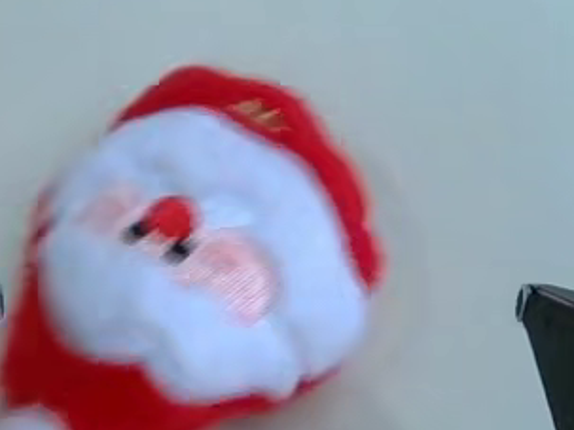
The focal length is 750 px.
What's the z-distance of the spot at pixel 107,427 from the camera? Around 12.2 cm.
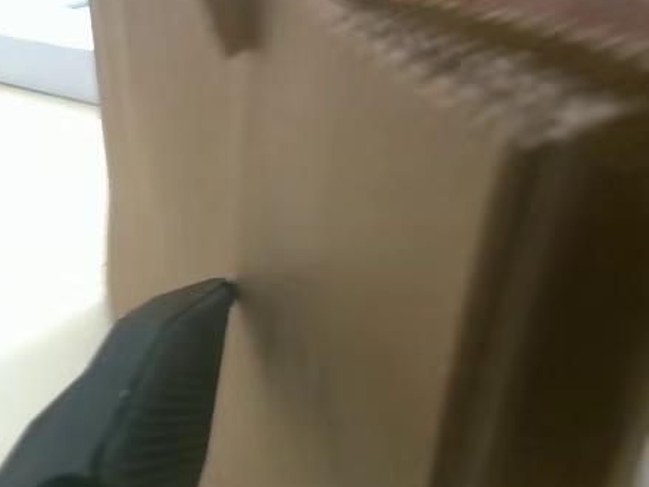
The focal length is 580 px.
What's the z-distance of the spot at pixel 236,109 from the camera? Around 9.6 cm.
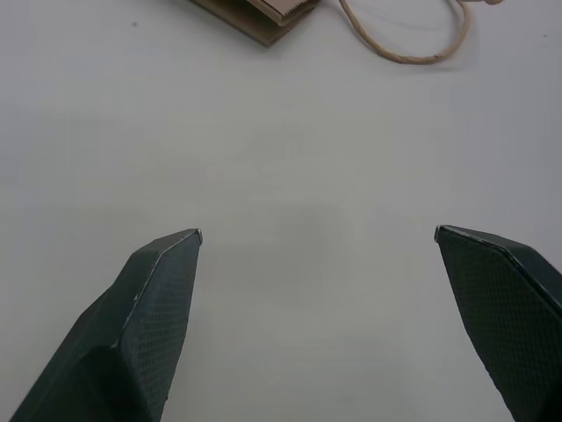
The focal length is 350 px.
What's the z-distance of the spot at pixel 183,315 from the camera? Around 8.1 cm.
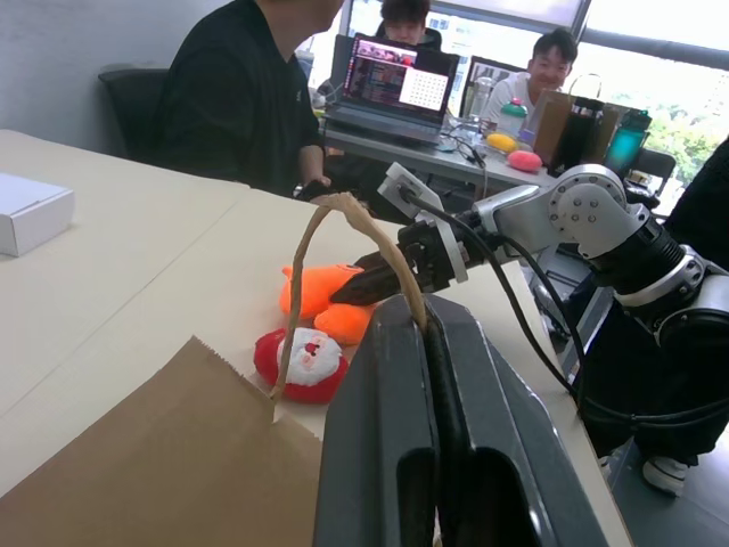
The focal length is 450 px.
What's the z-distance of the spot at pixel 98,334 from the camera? Around 40.4 cm.
